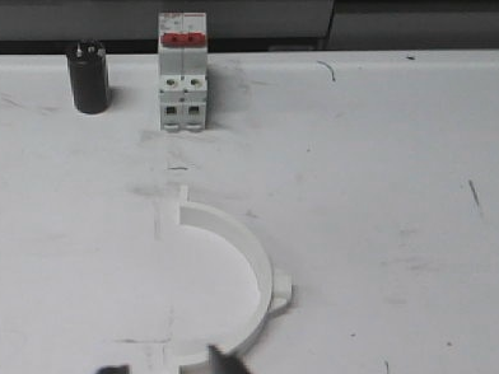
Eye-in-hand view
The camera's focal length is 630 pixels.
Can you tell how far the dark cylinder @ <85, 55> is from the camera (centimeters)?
46

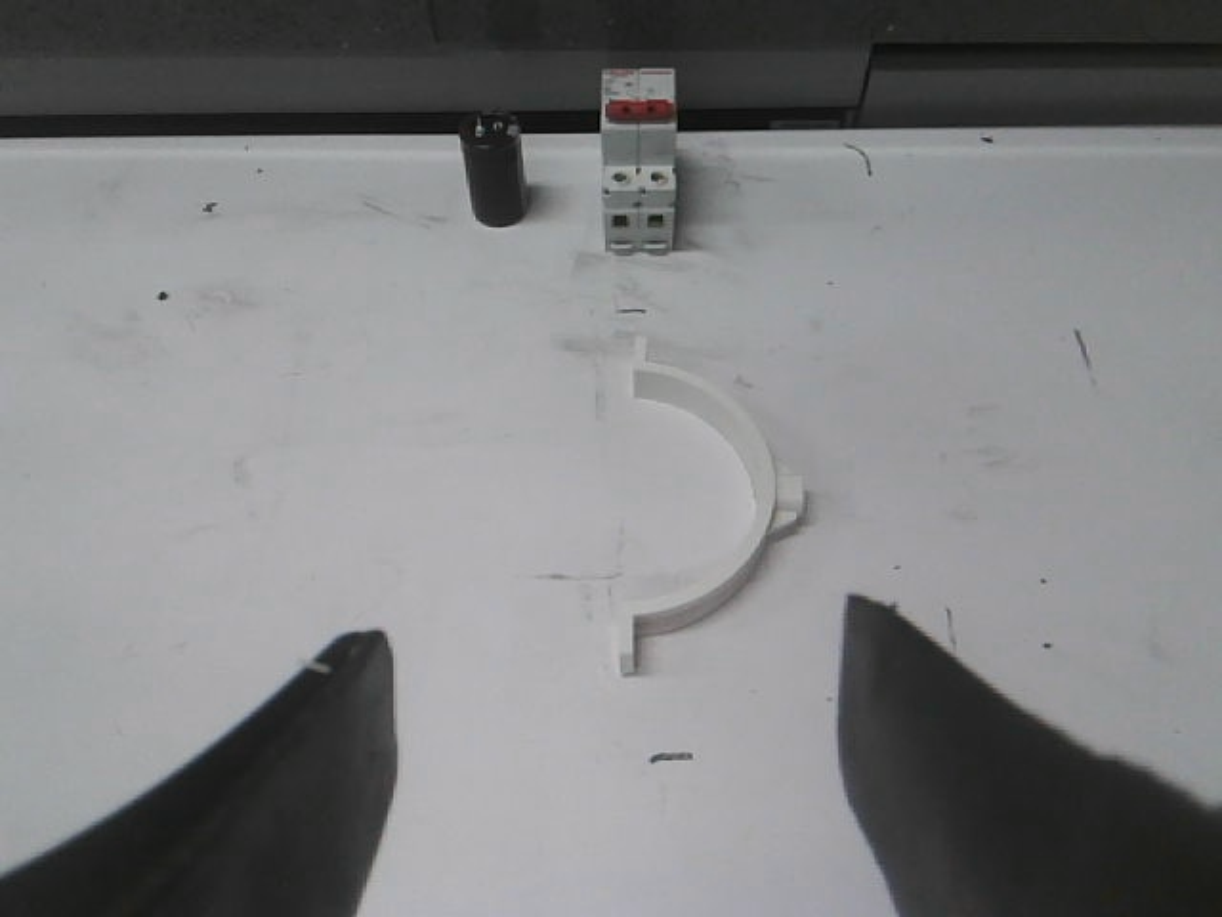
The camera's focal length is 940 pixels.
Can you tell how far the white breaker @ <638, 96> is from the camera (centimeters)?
44

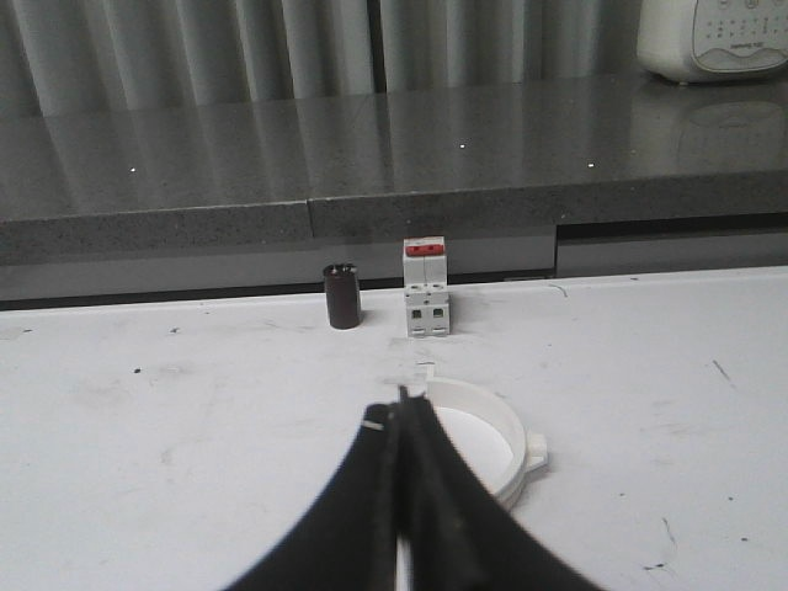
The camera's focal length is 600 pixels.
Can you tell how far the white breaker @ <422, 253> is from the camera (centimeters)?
49

